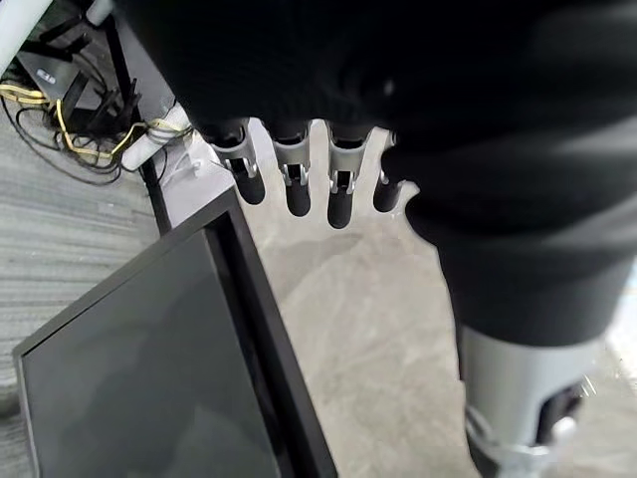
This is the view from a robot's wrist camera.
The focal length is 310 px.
When you look at this photo, can you tell me which of the two, point 99,96 or point 33,308, is positioned farther away from the camera that took it?
Answer: Looks like point 99,96.
When you look at this photo, can you tell me which of the two, point 38,103 or point 154,163, is positioned farther away from the camera that took it?
Answer: Looks like point 154,163.
When you look at this photo, can you tell me which of the two, point 254,98 or point 211,377, is positioned farther away from the camera that took it?
Answer: Looks like point 211,377.
Any idea how far point 99,96 is from point 33,308?
Answer: Straight line: 0.582 metres.
What's the depth to point 3,230?
Answer: Roughly 0.589 metres.
